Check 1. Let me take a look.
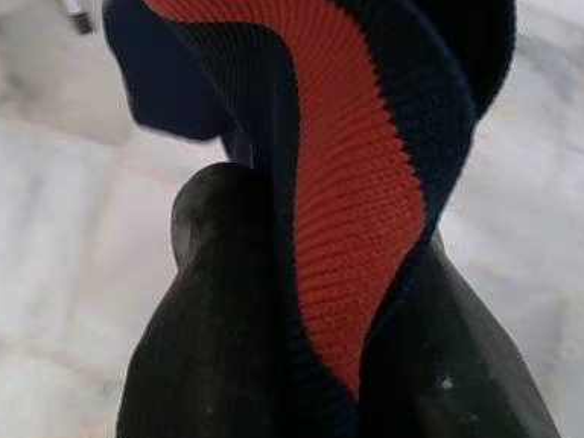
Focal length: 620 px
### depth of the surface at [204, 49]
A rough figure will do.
About 7 cm

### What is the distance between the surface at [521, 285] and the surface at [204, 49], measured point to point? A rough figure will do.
About 74 cm

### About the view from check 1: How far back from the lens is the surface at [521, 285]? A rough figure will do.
About 75 cm

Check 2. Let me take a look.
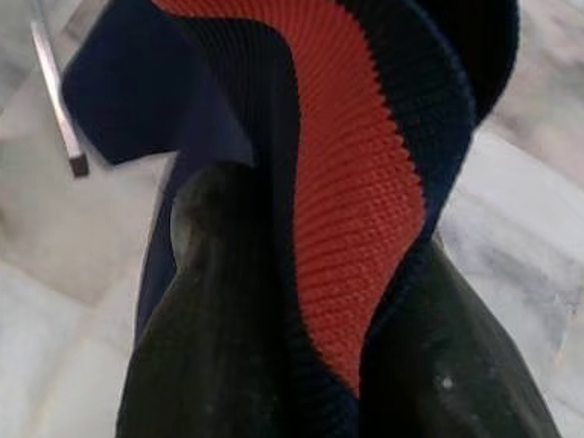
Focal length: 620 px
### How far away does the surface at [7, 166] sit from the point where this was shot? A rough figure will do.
About 90 cm

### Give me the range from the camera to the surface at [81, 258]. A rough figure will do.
About 84 cm

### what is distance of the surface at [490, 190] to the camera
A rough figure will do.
About 92 cm

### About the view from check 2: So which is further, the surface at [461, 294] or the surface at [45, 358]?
The surface at [45, 358]

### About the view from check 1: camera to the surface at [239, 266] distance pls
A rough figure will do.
About 6 cm

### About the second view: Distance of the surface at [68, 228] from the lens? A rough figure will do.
About 86 cm

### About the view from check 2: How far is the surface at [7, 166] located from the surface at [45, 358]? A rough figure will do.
About 30 cm

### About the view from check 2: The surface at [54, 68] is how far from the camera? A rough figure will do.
About 84 cm

